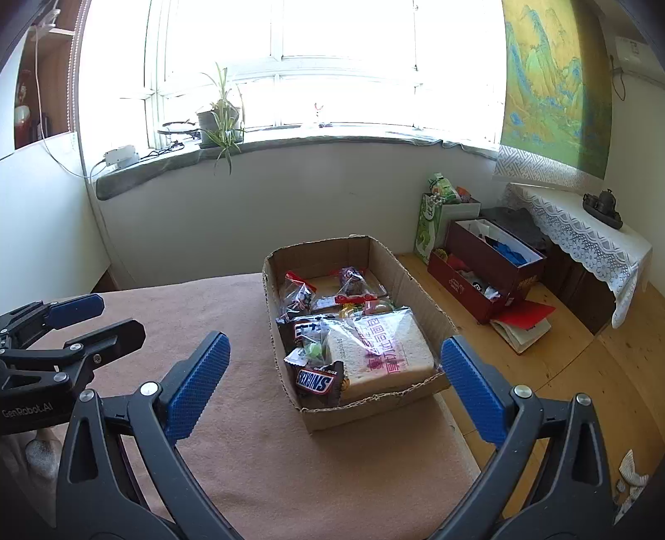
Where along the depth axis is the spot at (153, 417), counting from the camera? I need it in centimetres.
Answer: approx. 5.0cm
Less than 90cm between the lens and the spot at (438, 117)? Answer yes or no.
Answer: no
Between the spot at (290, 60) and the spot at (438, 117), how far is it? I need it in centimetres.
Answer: approx. 102.7cm
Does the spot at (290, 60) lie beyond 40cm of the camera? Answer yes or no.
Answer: yes
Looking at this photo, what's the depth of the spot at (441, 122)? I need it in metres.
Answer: approx. 1.436m
